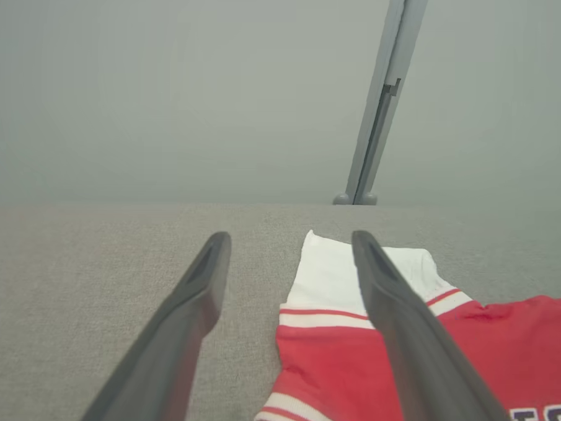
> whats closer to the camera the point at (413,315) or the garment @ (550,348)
the point at (413,315)
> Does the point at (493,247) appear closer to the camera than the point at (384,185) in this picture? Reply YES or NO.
YES
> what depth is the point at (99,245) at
I'd say 0.290 m.
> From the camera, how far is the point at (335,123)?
Roughly 0.622 m from the viewpoint.
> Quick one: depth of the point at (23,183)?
0.574 m.
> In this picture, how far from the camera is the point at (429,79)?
Around 0.609 m.
